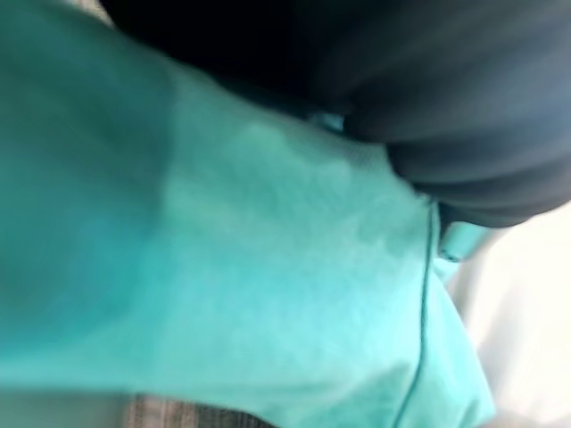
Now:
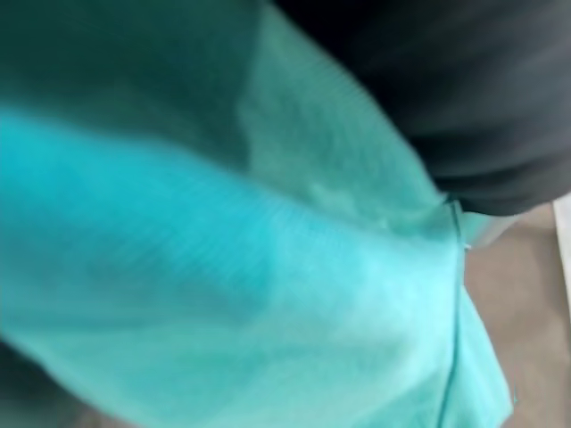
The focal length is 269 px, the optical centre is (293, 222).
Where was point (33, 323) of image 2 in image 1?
out of view
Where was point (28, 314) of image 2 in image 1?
out of view
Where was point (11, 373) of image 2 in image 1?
out of view
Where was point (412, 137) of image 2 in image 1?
on the gripper
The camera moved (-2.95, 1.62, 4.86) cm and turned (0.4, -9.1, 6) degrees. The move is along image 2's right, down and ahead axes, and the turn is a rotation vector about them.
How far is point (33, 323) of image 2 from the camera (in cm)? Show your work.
In image 1: out of view, so can't triangulate
Depth by eye ≈ 6.0 cm
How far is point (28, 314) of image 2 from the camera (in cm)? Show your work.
In image 1: out of view, so can't triangulate
Depth by eye ≈ 5.9 cm
